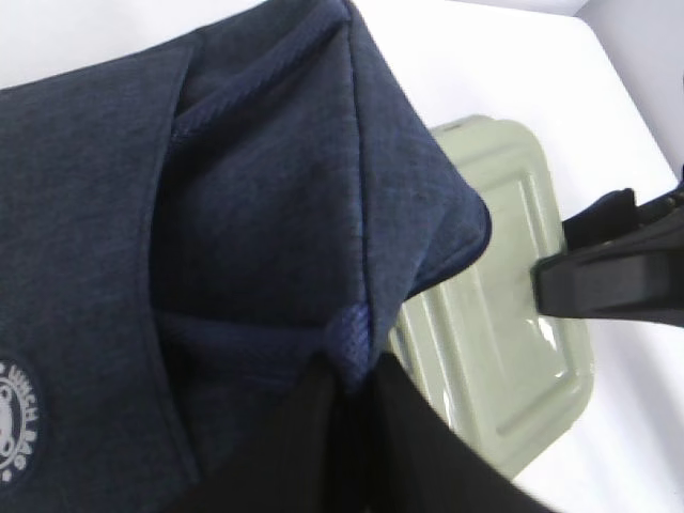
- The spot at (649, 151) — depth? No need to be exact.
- It's about 0.72 m away.
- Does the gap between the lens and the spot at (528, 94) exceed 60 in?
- no
